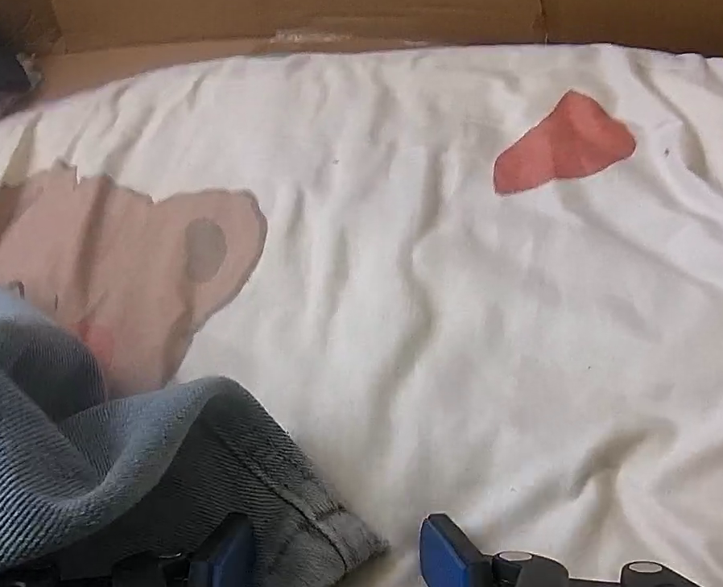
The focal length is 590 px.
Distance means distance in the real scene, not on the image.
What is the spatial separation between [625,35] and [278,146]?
20.9 centimetres

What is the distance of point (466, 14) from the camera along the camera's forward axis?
0.355 meters

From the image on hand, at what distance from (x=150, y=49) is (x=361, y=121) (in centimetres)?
32.3

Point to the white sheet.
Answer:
[594,325]

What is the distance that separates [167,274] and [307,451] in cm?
11.0

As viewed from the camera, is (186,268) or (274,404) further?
(186,268)

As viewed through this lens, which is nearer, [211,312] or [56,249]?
[211,312]

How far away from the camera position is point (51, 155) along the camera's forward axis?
0.345 meters

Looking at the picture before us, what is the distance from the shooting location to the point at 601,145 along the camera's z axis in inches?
9.56

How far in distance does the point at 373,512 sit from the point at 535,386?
61mm

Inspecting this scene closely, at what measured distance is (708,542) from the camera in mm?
128

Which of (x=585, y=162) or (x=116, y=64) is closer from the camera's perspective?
(x=585, y=162)

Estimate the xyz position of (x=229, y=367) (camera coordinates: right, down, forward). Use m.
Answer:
(-0.045, 0.025, 0.201)

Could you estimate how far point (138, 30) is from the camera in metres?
0.514

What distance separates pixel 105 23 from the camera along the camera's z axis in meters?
0.530

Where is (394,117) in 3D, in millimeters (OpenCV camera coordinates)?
(16, -87, 289)

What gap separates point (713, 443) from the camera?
14.6 centimetres

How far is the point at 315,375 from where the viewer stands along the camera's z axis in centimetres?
19.2
